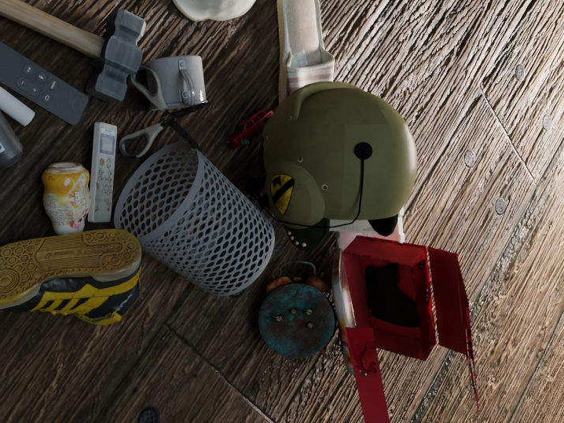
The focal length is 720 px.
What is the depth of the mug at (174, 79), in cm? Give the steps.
Opposite edges: (143, 66), (203, 65)
Physical size: about 8.3 cm
Size in pixels = sqrt((203 - 143)^2 + (66 - 65)^2) = 60 px
Depth = focal length * physical size / size in pixels = 720 * 8.3 / 60 = 99.6 cm
